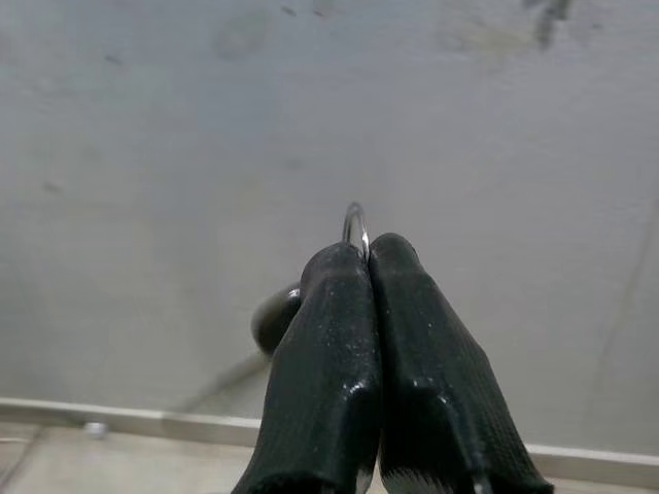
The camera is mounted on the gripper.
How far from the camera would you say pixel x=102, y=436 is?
Measured from the camera, pixel x=102, y=436 is 0.923 m away.

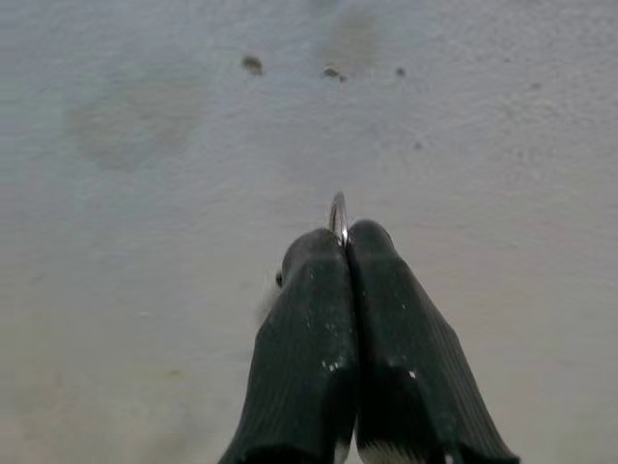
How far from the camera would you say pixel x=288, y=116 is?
Measured from the camera, pixel x=288, y=116 is 0.183 m away.

